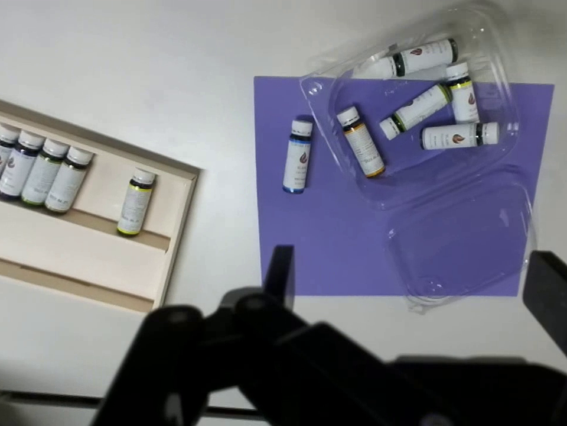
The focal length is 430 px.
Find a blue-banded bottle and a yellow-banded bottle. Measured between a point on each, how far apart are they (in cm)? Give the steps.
Blue-banded bottle: pixel (296, 156), depth ≈ 46.4 cm
Yellow-banded bottle: pixel (134, 203), depth ≈ 47.1 cm
Gap in the image plane ≈ 18.4 cm
Depth gap = 47.1 - 46.4 = 0.7 cm
Distance = √(gap in the image plane² + depth gap²) = √(18.4² + 0.7²) = 18.4 cm
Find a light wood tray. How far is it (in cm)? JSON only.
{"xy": [69, 254], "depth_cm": 50.9}
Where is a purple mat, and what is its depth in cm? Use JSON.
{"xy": [329, 254], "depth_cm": 52.6}
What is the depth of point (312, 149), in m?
0.482
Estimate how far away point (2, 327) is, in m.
0.536
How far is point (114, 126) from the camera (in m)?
0.469
